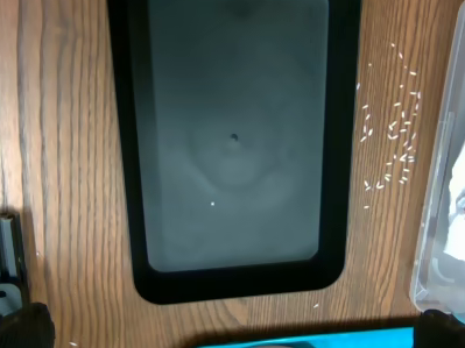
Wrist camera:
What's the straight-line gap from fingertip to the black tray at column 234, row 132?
About 25.3 cm from the black tray at column 234, row 132.
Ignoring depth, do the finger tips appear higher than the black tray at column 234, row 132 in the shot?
No.
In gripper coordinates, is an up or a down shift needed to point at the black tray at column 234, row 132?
Move the gripper down.
